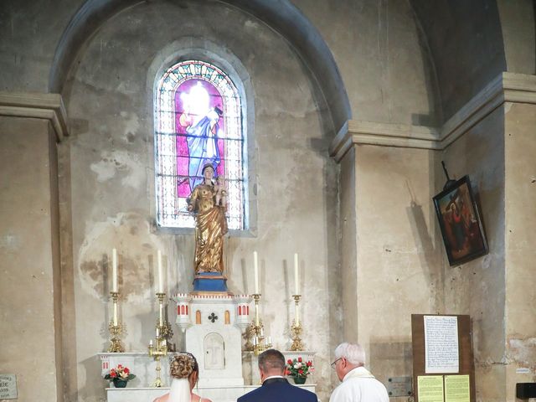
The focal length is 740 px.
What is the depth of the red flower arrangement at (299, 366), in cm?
857.8
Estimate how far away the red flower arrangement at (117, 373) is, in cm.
795.3
